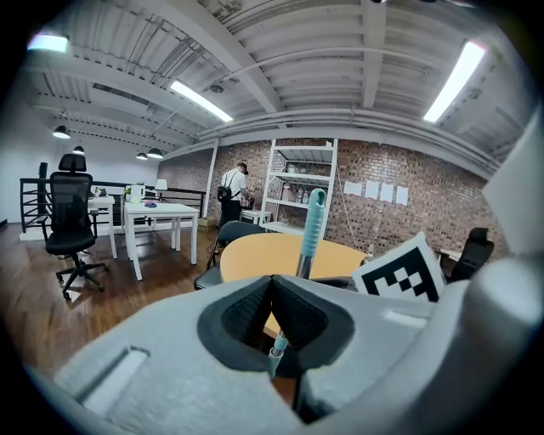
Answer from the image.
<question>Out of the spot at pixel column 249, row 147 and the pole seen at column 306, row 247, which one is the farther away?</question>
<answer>the spot at pixel column 249, row 147</answer>
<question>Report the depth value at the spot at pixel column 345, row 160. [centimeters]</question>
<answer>203.9 cm</answer>
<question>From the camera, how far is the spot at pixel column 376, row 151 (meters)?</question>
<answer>1.788 m</answer>
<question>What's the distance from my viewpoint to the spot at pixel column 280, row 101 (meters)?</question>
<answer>1.989 m</answer>
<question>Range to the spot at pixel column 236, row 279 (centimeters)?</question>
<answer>39.5 cm</answer>
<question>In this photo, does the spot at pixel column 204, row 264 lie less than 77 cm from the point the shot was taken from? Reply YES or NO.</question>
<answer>NO</answer>
